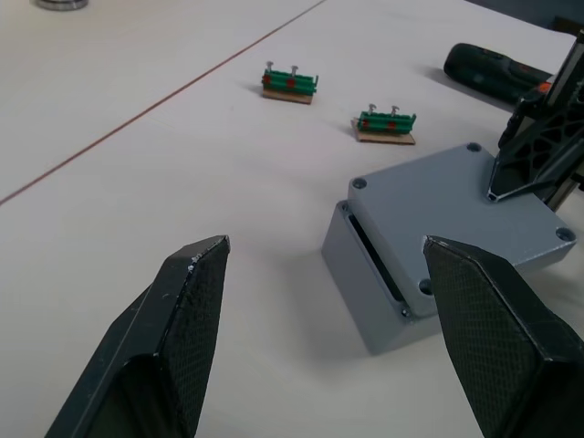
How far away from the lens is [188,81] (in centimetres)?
31.0

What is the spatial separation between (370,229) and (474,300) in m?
0.096

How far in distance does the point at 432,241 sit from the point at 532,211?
10.1 centimetres

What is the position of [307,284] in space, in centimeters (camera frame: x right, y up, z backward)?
(0.8, -3.7, -20.1)

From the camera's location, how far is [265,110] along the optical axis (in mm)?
300

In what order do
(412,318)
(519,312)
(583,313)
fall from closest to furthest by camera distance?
1. (519,312)
2. (412,318)
3. (583,313)

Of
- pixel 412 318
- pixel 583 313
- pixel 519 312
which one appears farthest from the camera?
pixel 583 313

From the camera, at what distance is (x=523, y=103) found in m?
0.199

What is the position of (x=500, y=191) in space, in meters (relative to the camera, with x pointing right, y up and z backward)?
(0.098, 0.013, -0.168)

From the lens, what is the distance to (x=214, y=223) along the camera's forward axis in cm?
21.6

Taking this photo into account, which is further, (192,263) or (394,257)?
(394,257)

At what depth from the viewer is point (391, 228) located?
6.37 inches

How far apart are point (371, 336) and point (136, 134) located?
0.208m

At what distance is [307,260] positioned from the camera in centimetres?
21.1

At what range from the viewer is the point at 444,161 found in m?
0.184

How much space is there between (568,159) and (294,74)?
20.9 cm

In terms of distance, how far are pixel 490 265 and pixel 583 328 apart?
0.205 metres

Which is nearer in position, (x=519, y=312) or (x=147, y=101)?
(x=519, y=312)

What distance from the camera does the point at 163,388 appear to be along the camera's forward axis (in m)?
0.057

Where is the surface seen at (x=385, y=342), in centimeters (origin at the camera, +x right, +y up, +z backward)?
(4.4, -5.9, -16.9)

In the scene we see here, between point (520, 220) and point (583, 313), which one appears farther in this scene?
point (583, 313)

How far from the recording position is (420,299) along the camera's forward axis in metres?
0.143

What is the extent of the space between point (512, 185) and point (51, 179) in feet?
0.855
